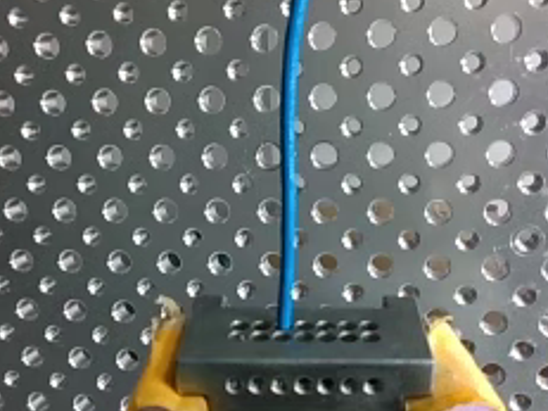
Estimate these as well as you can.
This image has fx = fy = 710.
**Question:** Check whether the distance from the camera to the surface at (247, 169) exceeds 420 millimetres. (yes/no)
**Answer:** no

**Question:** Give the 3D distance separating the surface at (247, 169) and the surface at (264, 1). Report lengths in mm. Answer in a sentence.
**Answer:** The distance is about 58 millimetres.

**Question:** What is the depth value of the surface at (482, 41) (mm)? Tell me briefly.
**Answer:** Roughly 237 millimetres from the viewpoint.

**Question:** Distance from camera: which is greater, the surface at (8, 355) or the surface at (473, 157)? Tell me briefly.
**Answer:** the surface at (8, 355)

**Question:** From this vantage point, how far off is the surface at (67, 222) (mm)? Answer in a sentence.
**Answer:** The camera is 276 millimetres from the surface at (67, 222).

